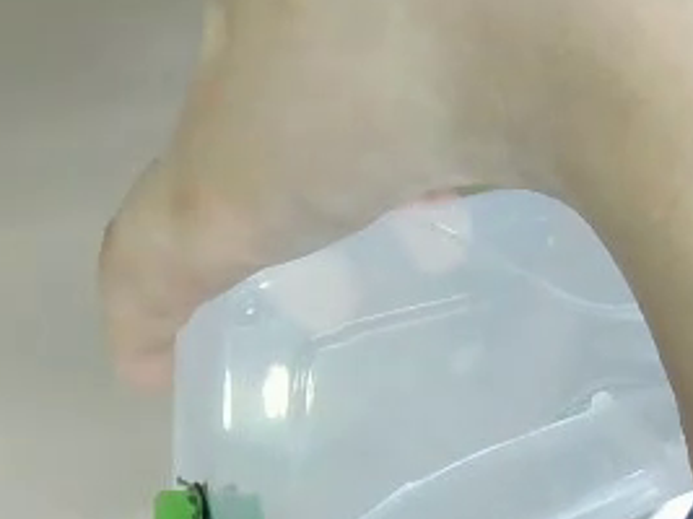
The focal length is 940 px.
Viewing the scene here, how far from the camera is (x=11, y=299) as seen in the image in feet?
1.034

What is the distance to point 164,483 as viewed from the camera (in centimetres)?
37.2

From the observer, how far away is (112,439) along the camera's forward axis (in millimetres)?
355

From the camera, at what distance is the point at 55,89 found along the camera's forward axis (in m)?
0.296

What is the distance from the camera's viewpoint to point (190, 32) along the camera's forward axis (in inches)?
12.16
